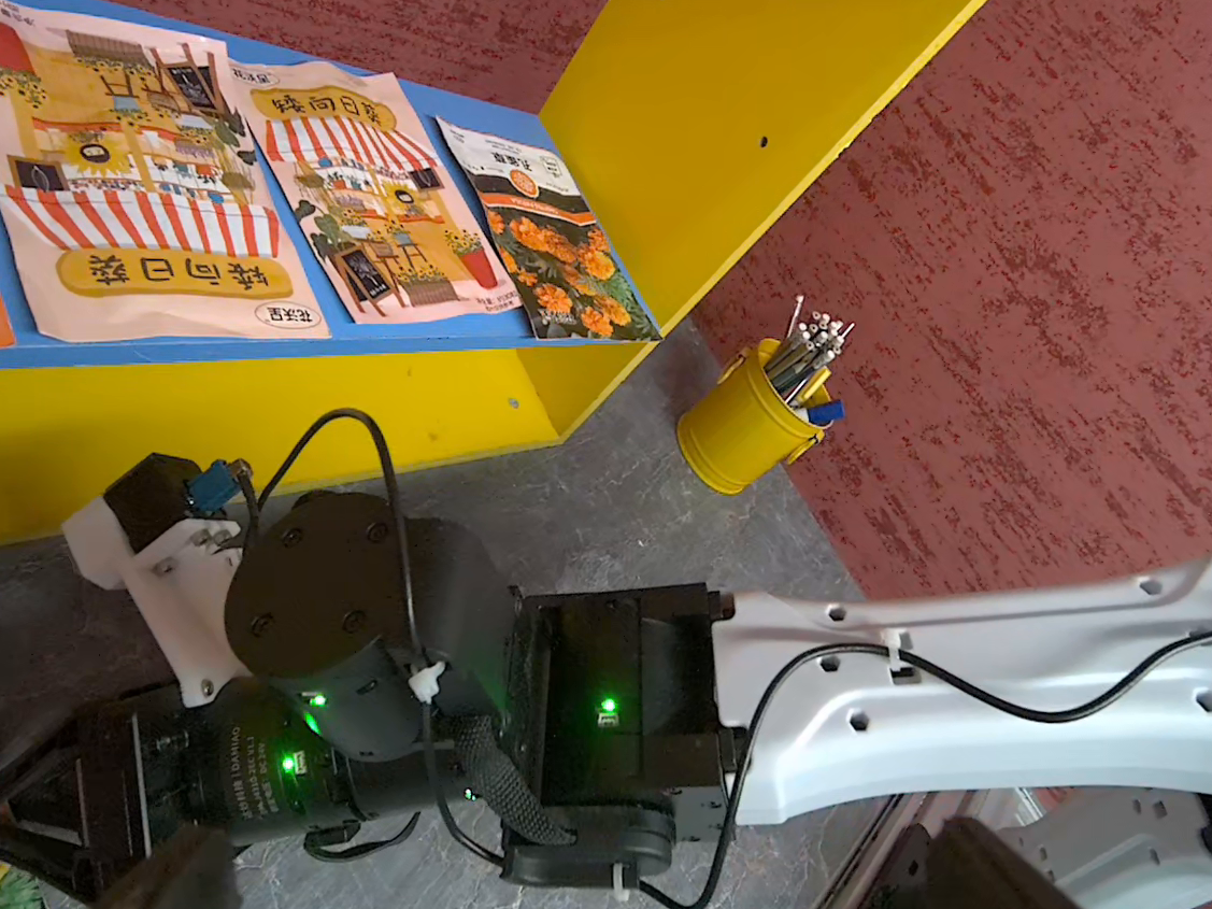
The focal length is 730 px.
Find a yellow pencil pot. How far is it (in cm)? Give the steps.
Location: (739, 432)
Edge pixels: (720, 379), (771, 467)
Span in pixels = √((771 - 720)² + (467 - 379)²) = 102 px
True span ≈ 8.9 cm
Depth = focal length × true span / span in pixels = 730 × 8.9 / 102 = 63.7 cm
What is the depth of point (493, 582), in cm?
22.4
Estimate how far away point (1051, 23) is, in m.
0.637
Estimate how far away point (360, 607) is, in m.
0.194
